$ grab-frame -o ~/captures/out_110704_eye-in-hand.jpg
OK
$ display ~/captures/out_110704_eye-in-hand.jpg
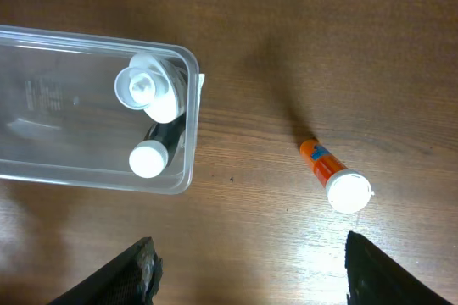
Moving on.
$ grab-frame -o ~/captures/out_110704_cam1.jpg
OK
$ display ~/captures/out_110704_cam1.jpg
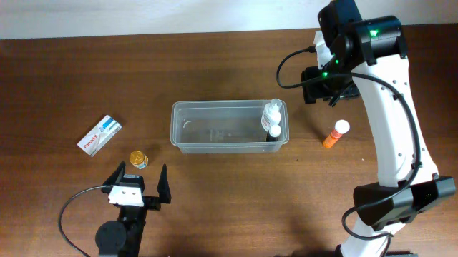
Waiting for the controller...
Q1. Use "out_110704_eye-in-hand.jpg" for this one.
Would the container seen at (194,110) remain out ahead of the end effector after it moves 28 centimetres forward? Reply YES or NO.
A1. NO

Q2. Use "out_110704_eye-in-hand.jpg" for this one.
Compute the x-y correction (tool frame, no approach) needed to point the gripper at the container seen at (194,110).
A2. Left 4.2 centimetres / up 0.4 centimetres

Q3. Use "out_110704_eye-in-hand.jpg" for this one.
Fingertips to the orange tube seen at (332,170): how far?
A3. 16.7 centimetres

